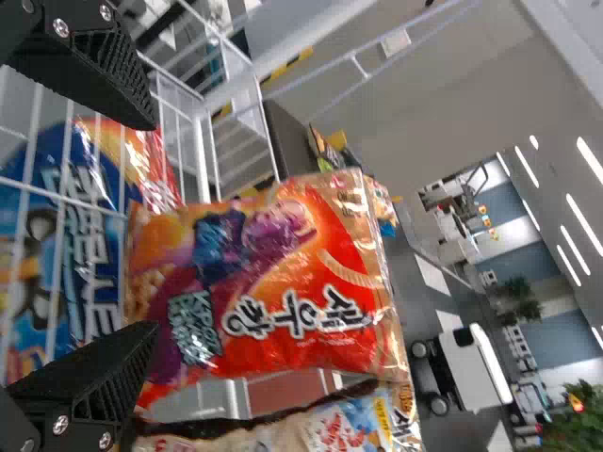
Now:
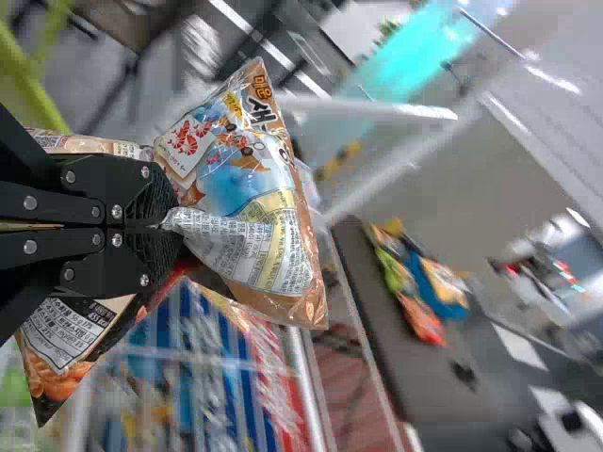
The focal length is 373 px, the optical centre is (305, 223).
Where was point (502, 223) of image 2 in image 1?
[441, 151]
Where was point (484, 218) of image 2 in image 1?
[426, 144]
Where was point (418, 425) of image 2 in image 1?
hidden
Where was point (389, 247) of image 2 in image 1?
[331, 158]
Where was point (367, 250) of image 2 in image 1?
[309, 158]
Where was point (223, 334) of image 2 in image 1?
[111, 185]
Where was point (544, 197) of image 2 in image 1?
[484, 128]
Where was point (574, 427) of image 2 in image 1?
[465, 343]
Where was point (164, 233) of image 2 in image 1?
moved
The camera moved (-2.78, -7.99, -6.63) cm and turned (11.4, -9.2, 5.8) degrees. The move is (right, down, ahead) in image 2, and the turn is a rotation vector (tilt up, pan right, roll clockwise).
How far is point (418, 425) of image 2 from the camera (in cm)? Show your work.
In image 1: hidden, so can't triangulate
Depth ≈ 91.2 cm
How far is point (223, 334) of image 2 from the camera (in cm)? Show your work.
In image 1: (111, 185)
Lens distortion: small
Without the rotation = (111, 185) rotated by (-11.4, 9.2, -5.8) degrees = (182, 275)
Shift in y = 275 - 334 = -59 px
Pixels from centre = 275 - 223 = 52 px
Depth = (focal length * move down - pixels from centre * move ahead) / shift = (373 * (-7.99) - 52 * (-6.63)) / (-59) = (-2980.27 - (-344.76)) / (-59) = -2635.51 / (-59) = 44.7 cm
